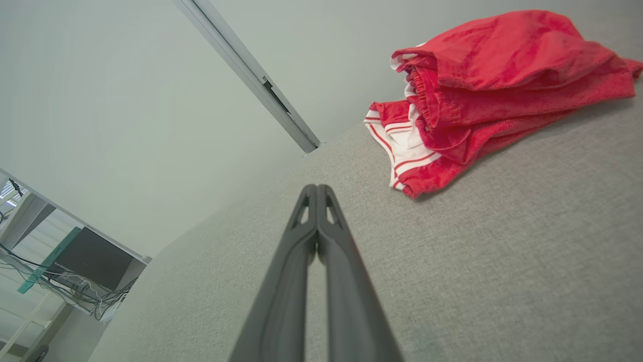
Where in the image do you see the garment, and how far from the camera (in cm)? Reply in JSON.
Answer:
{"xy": [482, 85], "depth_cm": 18.9}

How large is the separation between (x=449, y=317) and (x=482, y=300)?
0.94 inches

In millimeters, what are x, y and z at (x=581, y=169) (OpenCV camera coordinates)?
(194, -6, 174)

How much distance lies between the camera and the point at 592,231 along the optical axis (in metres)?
0.148

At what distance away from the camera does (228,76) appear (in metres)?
0.680

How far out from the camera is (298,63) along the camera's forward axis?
0.659 meters

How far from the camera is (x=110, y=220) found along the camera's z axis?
1.037 metres

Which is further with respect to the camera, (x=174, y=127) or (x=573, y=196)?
(x=174, y=127)

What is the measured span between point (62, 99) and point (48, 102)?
2.04 inches

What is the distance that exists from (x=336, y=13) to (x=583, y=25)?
0.466 metres

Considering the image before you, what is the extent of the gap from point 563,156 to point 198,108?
2.630 ft

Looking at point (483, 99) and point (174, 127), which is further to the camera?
point (174, 127)

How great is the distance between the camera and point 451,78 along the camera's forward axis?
0.629 ft

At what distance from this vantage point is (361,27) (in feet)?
1.985

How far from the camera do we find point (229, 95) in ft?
2.339

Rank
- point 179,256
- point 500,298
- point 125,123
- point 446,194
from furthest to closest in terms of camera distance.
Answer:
1. point 125,123
2. point 179,256
3. point 446,194
4. point 500,298

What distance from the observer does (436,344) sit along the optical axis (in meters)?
0.158

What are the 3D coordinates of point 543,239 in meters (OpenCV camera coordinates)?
(0.151, 0.041, 0.160)
